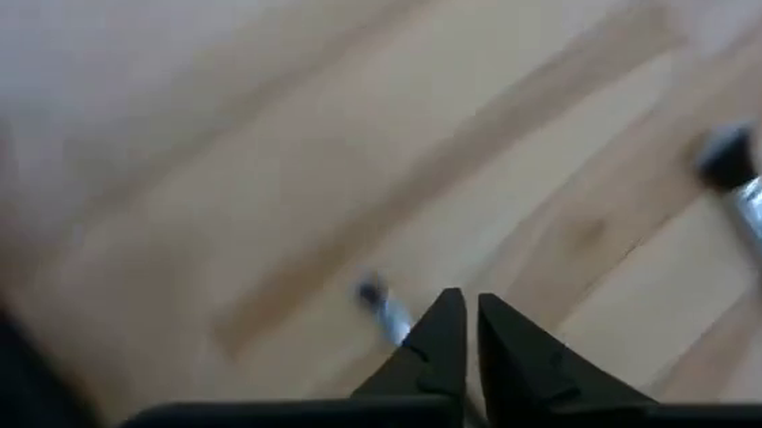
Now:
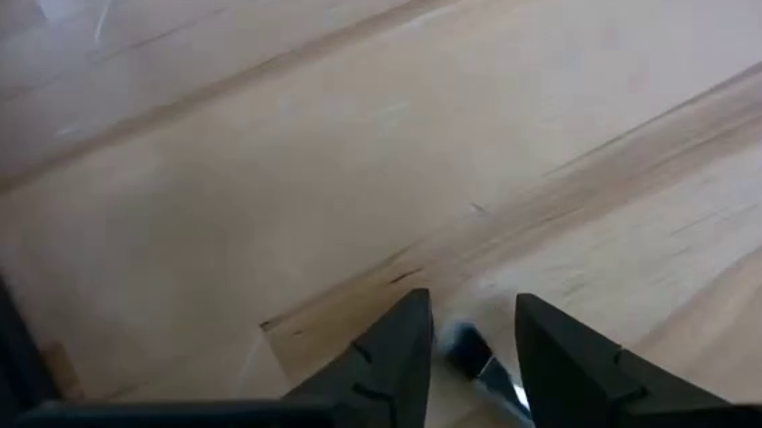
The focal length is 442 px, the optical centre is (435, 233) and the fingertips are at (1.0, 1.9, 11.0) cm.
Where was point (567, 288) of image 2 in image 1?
[431, 243]
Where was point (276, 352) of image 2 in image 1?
[219, 337]
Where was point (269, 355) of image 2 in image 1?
[215, 341]
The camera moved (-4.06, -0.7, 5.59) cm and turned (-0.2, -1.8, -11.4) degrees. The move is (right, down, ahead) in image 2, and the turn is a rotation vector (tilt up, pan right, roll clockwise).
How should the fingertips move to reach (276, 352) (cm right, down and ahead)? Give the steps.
In image 1: (219, 337)
Lens distortion: small
With the camera's turn undone = (219, 337) rotated by (0.2, 1.8, 11.4) degrees = (220, 291)
Shift in y = 291 - 352 = -61 px
Pixels from centre = 291 - 233 = 58 px
Depth = (focal length × move down - pixels from centre × move ahead) / shift = (442 × (-0.7) - 58 × 5.59) / (-61) = (-309.4 - 324.22) / (-61) = -633.62 / (-61) = 10.4 cm
Right of the camera = (x - centre x) × depth / focal length = (276 - 435) × 10.4 / 442 = -3.7 cm
Down from the camera = (y - centre y) × depth / focal length = (352 - 233) × 10.4 / 442 = 2.8 cm
Offset = (right, down, depth) - fingertips = (-3.7, 2.8, 10.4) - (1.0, 1.9, 11.0) = (-4.7, 0.9, -0.6) cm
Between the fingers? maybe
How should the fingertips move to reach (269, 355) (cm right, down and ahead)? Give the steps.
In image 1: (215, 341)
Lens distortion: small
With the camera's turn undone = (215, 341) rotated by (0.2, 1.8, 11.4) degrees = (216, 294)
Shift in y = 294 - 355 = -61 px
Pixels from centre = 294 - 233 = 61 px
Depth = (focal length × move down - pixels from centre × move ahead) / shift = (442 × (-0.7) - 61 × 5.59) / (-61) = (-309.4 - 340.99) / (-61) = -650.39 / (-61) = 10.7 cm
Right of the camera = (x - centre x) × depth / focal length = (269 - 435) × 10.7 / 442 = -4.0 cm
Down from the camera = (y - centre y) × depth / focal length = (355 - 233) × 10.7 / 442 = 3.0 cm
Offset = (right, down, depth) - fingertips = (-4.0, 3.0, 10.7) - (1.0, 1.9, 11.0) = (-5.0, 1.1, -0.3) cm
Between the fingers? no
